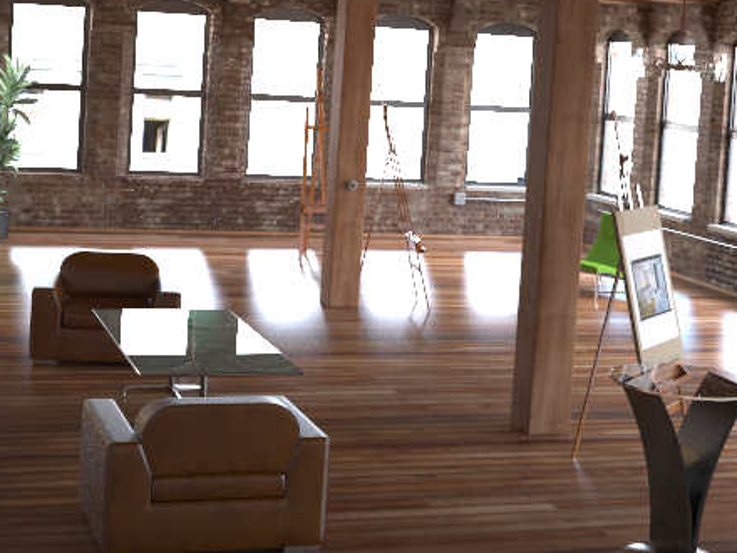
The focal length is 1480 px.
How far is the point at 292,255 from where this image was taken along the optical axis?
16.9m

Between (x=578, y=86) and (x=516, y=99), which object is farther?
(x=516, y=99)

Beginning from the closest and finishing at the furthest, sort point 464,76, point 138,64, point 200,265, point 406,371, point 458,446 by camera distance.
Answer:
1. point 458,446
2. point 406,371
3. point 200,265
4. point 138,64
5. point 464,76

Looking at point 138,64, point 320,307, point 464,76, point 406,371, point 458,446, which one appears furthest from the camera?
point 464,76

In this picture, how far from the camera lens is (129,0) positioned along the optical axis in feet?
57.3

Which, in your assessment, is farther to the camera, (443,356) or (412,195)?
(412,195)

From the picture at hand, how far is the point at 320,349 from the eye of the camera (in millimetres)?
11918

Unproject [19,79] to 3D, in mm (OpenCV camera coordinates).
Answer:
(-3946, -2222, 16628)

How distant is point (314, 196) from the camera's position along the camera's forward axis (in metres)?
18.6

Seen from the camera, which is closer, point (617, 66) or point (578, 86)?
point (578, 86)

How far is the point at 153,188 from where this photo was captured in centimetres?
1798

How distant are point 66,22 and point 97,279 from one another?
708cm

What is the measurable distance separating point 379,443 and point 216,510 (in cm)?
236

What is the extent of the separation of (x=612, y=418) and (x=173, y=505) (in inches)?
165

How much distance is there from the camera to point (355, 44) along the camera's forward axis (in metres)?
13.5

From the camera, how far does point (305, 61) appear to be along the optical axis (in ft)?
60.7

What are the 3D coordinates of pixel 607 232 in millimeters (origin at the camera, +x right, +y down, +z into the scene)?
(2567, -484, 15991)

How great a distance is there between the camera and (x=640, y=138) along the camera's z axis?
17933 mm

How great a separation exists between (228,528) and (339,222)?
6824 millimetres

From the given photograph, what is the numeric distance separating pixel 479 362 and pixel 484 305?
265 cm

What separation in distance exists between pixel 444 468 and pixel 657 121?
987 cm

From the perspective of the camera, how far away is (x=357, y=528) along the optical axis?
7.66 meters

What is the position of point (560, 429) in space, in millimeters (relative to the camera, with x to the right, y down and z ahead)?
(1241, 981, 9756)
